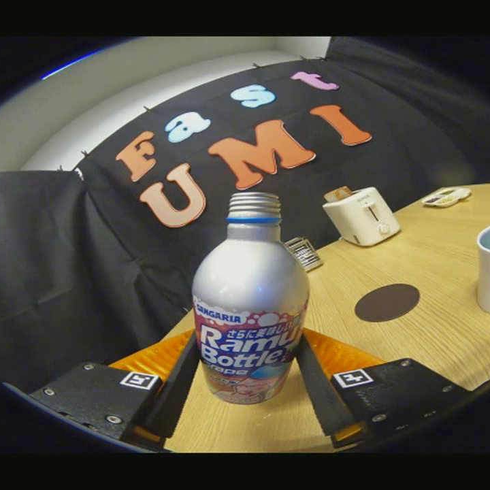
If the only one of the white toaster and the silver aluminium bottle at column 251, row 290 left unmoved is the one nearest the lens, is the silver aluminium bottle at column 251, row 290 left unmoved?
yes
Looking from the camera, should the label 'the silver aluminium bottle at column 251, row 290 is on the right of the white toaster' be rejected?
yes
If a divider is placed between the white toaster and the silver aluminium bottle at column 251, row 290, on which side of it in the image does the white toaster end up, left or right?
right
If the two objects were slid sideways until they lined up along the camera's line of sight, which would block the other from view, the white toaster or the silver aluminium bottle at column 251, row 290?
the silver aluminium bottle
